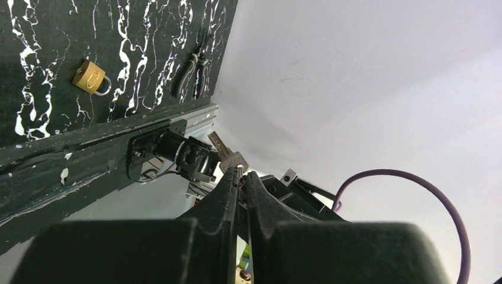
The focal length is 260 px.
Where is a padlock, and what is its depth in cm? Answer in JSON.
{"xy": [89, 75], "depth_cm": 33.3}
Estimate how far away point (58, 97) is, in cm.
31.9
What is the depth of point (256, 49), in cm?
73.2
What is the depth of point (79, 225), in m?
0.03
